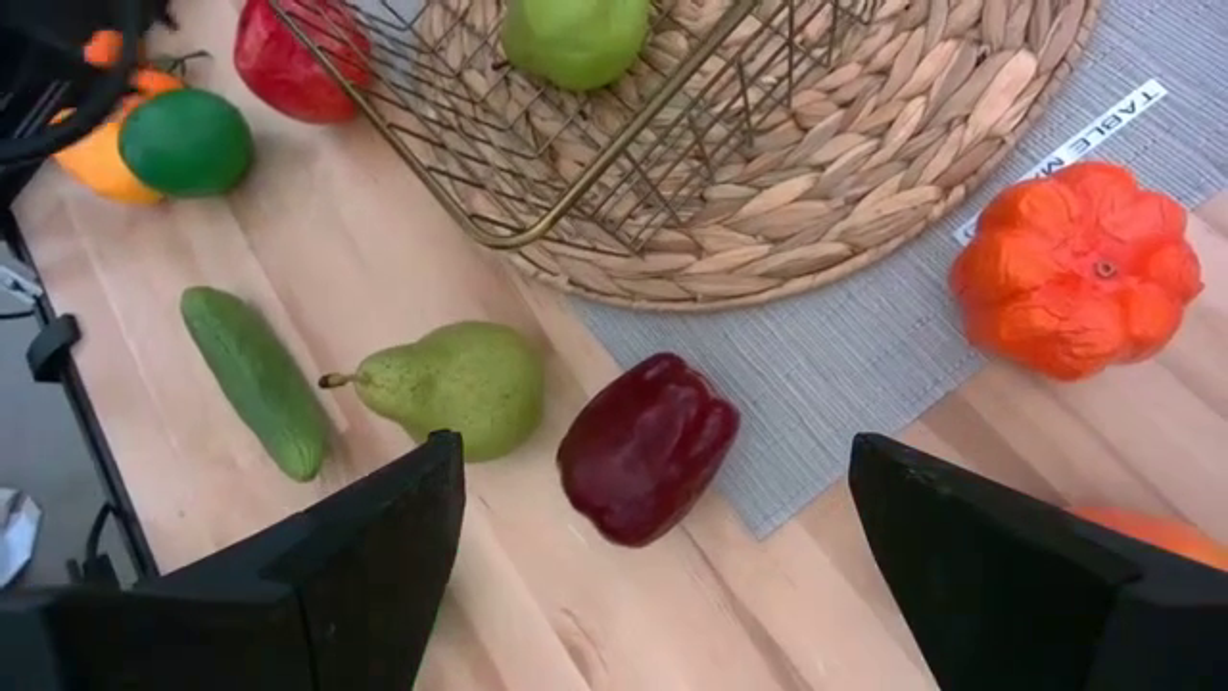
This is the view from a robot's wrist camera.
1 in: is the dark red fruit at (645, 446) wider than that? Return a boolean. True
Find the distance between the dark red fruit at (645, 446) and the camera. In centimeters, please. About 26.3 cm
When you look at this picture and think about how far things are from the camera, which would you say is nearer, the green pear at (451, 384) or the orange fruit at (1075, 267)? The orange fruit
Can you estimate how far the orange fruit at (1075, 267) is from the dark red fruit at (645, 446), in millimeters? About 171 mm
